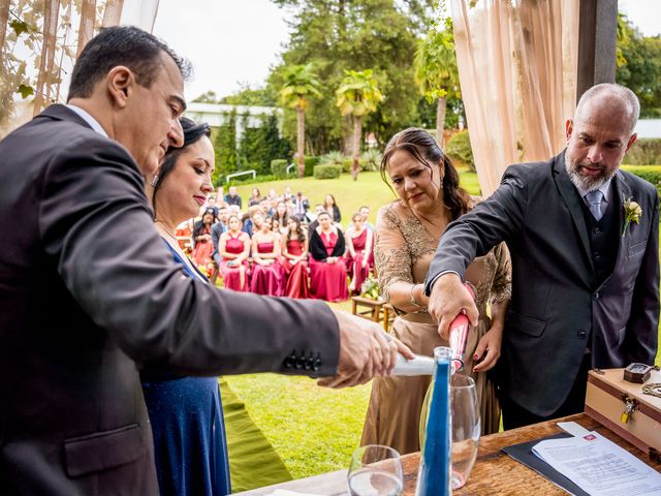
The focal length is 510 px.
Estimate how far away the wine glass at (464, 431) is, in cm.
109.2
